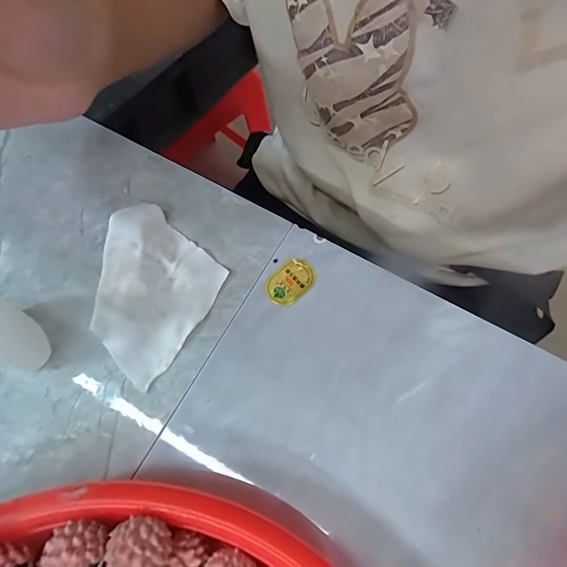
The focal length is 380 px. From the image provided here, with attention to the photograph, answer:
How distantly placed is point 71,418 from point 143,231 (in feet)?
0.30

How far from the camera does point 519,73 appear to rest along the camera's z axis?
7.06 inches

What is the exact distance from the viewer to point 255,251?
0.20 m

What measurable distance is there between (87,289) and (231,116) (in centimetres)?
60.2

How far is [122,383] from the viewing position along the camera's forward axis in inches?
6.91

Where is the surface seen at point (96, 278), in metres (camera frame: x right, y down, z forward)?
(-0.093, -0.003, 0.193)

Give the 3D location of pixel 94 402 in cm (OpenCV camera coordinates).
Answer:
(-8.4, 5.3, 17.2)

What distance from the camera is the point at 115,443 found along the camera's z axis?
0.546 feet

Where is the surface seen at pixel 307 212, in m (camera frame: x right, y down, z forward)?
(0.023, -0.067, 0.357)

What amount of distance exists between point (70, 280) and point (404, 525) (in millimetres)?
189

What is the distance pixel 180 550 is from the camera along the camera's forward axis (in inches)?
5.29

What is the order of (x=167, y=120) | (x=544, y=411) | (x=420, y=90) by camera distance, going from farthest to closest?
(x=167, y=120), (x=420, y=90), (x=544, y=411)

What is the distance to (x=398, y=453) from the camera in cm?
16.6

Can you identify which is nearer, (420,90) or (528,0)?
(528,0)

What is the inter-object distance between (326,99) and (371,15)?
0.229ft

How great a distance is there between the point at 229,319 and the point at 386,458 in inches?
3.70

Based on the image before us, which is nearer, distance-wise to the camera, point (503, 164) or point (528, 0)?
point (528, 0)

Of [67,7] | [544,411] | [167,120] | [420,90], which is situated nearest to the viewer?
[67,7]

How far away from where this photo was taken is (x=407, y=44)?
7.51 inches

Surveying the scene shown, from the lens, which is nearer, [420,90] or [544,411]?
[544,411]

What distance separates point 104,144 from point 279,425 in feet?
0.60

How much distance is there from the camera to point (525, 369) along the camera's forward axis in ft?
0.59

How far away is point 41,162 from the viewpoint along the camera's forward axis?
0.21 metres
